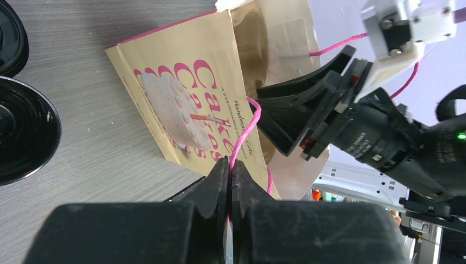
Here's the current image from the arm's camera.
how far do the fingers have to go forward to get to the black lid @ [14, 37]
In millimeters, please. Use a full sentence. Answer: The approach-axis offset between the TCP and the black lid @ [14, 37] is 145 millimeters.
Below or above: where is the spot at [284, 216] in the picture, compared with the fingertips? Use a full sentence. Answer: The spot at [284, 216] appears below the fingertips in the picture.
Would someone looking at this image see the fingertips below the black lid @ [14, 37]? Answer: Yes.
